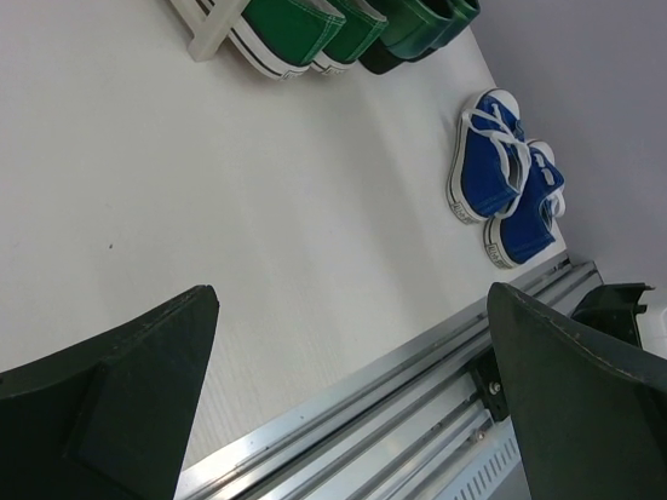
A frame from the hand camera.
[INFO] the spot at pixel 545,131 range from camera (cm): 76.6
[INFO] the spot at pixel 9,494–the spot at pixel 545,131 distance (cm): 83.6
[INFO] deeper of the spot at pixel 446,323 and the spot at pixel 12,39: spot at pixel 446,323
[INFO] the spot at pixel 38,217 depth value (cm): 29.8
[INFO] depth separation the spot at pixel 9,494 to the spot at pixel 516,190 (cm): 45.3
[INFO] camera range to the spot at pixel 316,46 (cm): 39.0
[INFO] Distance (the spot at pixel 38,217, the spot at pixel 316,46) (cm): 24.5
